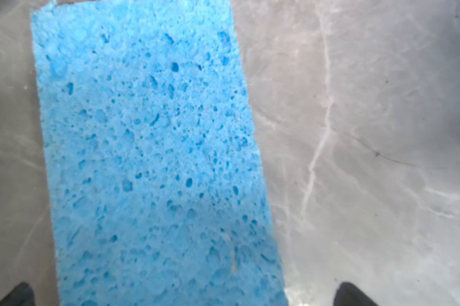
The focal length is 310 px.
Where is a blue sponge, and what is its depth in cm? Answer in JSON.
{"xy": [170, 274], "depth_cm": 10.8}
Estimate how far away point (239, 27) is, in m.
0.14
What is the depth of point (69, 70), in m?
0.11
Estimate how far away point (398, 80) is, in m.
0.14
